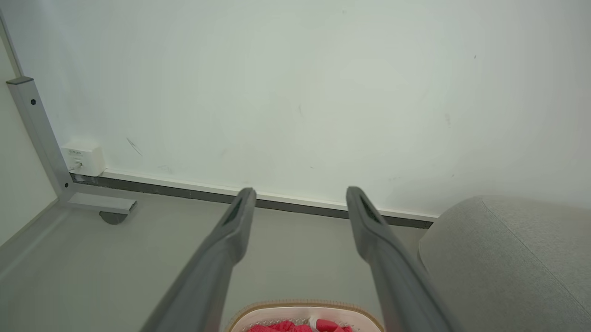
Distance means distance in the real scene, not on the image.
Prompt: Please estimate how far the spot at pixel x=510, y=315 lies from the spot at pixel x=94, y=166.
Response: roughly 107.7 cm

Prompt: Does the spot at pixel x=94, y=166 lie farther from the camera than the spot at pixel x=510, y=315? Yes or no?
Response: yes

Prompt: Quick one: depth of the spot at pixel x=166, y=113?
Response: roughly 63.1 cm

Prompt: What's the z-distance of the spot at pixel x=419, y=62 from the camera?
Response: roughly 57.1 cm

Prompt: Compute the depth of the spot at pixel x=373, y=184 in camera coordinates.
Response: roughly 78.2 cm

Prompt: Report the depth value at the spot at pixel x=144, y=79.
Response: roughly 58.0 cm

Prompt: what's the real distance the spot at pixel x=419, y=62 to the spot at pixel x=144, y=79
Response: roughly 71.9 cm

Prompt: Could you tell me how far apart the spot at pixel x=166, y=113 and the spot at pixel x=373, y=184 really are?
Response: roughly 68.3 cm

